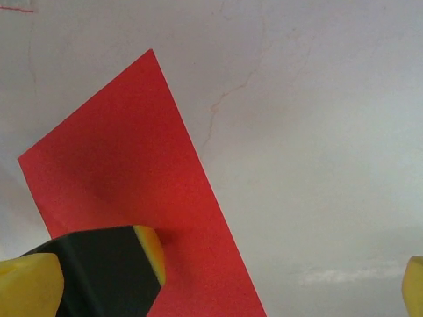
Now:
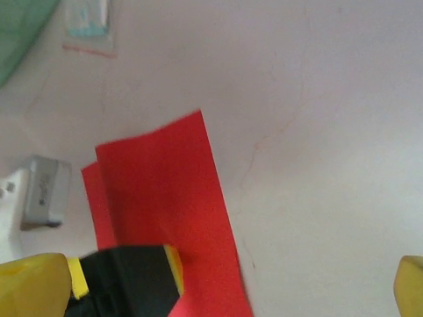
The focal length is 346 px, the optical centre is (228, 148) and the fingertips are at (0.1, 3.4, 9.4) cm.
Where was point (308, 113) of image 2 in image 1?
[274, 59]
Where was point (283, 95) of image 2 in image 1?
[241, 38]
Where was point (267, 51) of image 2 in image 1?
out of view
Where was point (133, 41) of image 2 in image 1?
out of view
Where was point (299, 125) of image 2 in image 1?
[264, 75]
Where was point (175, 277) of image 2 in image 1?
[153, 264]
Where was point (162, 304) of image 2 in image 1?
[138, 300]
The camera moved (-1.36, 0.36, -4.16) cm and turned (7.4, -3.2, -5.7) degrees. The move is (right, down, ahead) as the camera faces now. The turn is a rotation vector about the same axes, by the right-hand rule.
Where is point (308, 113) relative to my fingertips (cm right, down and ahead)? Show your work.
Same point in image 1: (274, 59)
Lens distortion: small
Corrected for the turn = (274, 59) rotated by (-7.4, 3.2, 5.7) degrees = (299, 111)
Shift in x = 299 − 308 = -9 px, too small to triangulate
Depth by eye ≈ 18.9 cm
Right of the camera = (x − centre x) × depth ÷ focal length = (308 − 228) × 18.9 ÷ 346 = 4.4 cm
Down from the camera = (y − centre y) × depth ÷ focal length = (113 − 148) × 18.9 ÷ 346 = -1.9 cm
From the fingertips = (right, down, depth) − fingertips = (4.4, -1.9, 18.9) − (0.1, 3.4, 9.4) = (4.3, -5.3, 9.5) cm
Between the fingers? no
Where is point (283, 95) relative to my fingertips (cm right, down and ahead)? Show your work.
Same point in image 1: (241, 38)
Lens distortion: small
Corrected for the turn = (241, 38) rotated by (-7.4, 3.2, 5.7) degrees = (268, 88)
Shift in x = 268 − 283 = -15 px
Pixels from centre = 268 − 228 = 40 px
Depth = (focal length × move right − pixels from centre × move ahead) ÷ shift = (346 × (-1.36) − 40 × (-4.16)) ÷ (-15) = (-470.56 − (-166.4)) ÷ (-15) = -304.16 ÷ (-15) = 20.3 cm
Right of the camera = (x − centre x) × depth ÷ focal length = (283 − 228) × 20.3 ÷ 346 = 3.2 cm
Down from the camera = (y − centre y) × depth ÷ focal length = (95 − 148) × 20.3 ÷ 346 = -3.1 cm
From the fingertips = (right, down, depth) − fingertips = (3.2, -3.1, 20.3) − (0.1, 3.4, 9.4) = (3.1, -6.5, 10.9) cm
Between the fingers? no
